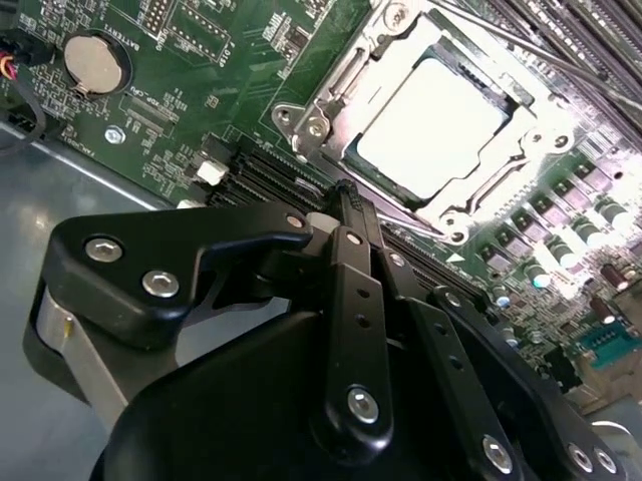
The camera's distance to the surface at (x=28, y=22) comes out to 0.140m.
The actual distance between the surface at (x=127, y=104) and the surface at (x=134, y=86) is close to 0.008m.
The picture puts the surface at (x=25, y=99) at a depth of 0.140m.
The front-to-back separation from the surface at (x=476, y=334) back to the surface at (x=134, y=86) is 0.042m.
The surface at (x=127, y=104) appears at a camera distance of 0.155m.
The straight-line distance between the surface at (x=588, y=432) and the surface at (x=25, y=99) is 0.196m.
